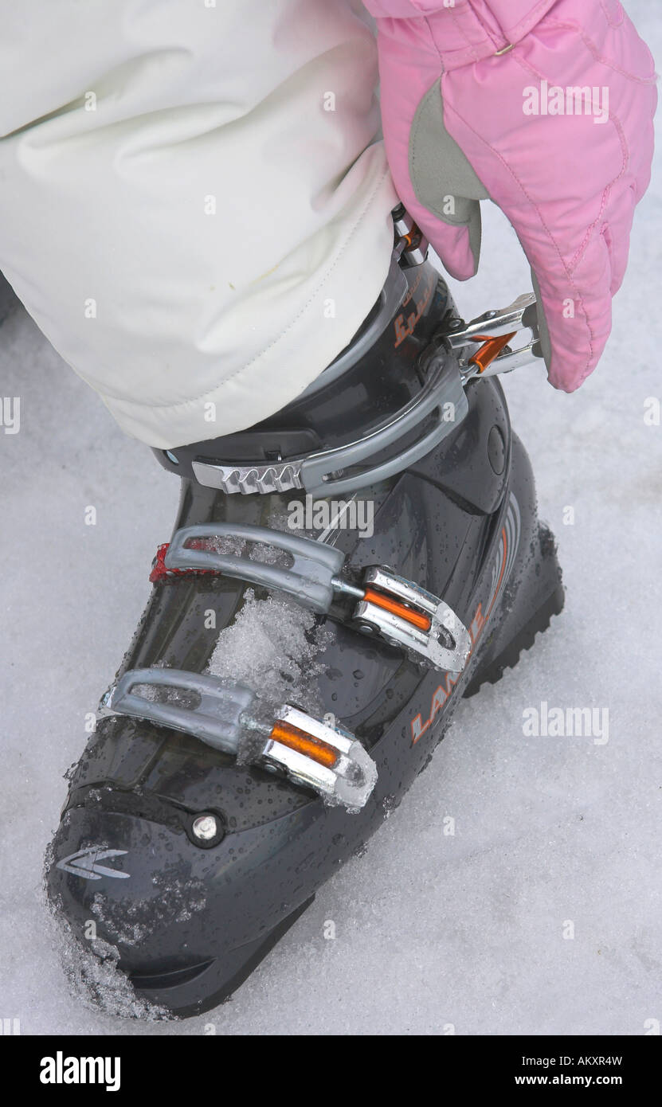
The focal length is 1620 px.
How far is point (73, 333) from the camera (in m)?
0.711
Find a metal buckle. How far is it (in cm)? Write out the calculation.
Location: (326, 580)
Endpoints: (175, 531), (469, 642)
Apparent size = √((469 − 175)² + (642 − 531)²) = 314 px
Physical size ≈ 15.0 cm
Depth = focal length × physical size / apparent size = 1620 × 15.0 / 314 = 77.4 cm
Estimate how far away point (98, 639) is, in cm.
96.7
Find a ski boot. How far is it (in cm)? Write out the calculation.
Location: (308, 641)
Endpoints: (125, 973), (523, 298)
Apparent size = √((523 − 125)² + (973 − 298)²) = 784 px
Physical size ≈ 37.1 cm
Depth = focal length × physical size / apparent size = 1620 × 37.1 / 784 = 76.7 cm
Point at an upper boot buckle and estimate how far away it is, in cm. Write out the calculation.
Location: (413, 620)
Endpoints: (364, 584), (468, 656)
Apparent size = √((468 − 364)² + (656 − 584)²) = 126 px
Physical size ≈ 6.0 cm
Depth = focal length × physical size / apparent size = 1620 × 6.0 / 126 = 77.1 cm
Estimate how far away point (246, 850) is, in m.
0.744
